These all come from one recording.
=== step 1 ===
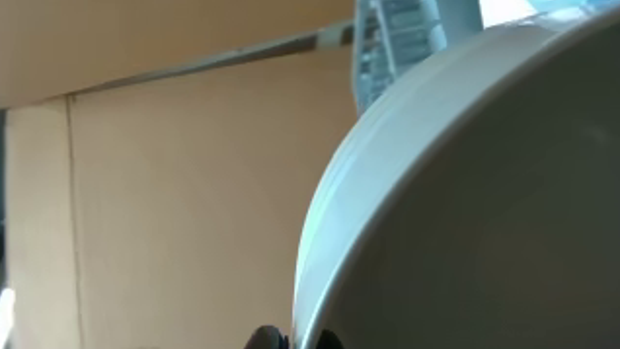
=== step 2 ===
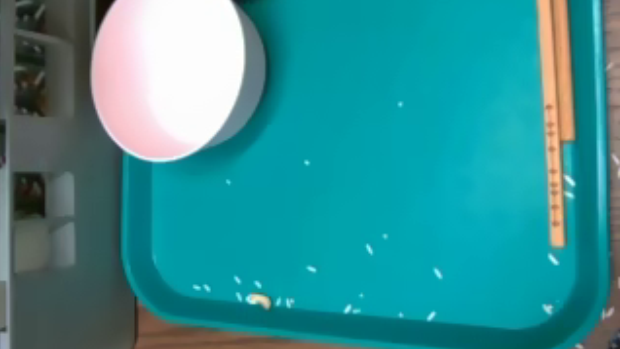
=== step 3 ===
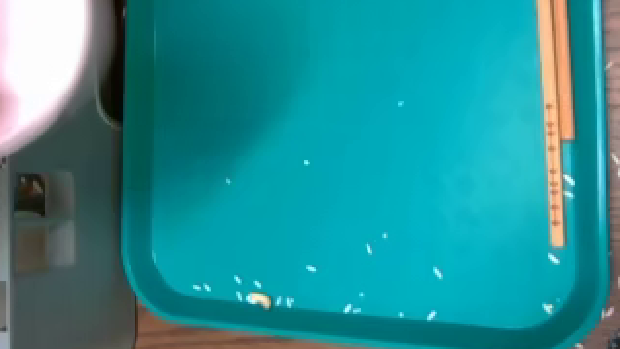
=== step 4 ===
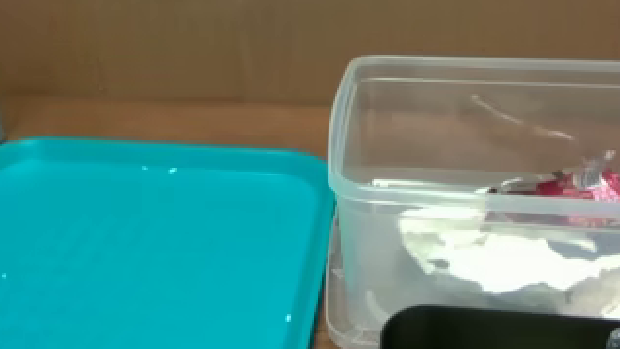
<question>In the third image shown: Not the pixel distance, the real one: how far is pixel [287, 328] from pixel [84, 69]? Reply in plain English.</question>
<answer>Taking depth into account, pixel [287, 328] and pixel [84, 69] are 19.5 cm apart.</answer>
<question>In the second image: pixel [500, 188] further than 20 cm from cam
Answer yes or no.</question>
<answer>yes</answer>
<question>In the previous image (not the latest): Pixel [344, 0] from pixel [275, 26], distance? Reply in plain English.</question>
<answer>Between pixel [344, 0] and pixel [275, 26], the distance is 4.9 cm.</answer>
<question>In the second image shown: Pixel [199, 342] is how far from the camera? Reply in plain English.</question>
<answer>Looking through the camera, pixel [199, 342] is about 43.2 cm away.</answer>
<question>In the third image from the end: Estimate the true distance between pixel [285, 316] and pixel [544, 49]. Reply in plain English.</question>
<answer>The real-world distance between pixel [285, 316] and pixel [544, 49] is approximately 21.5 cm.</answer>
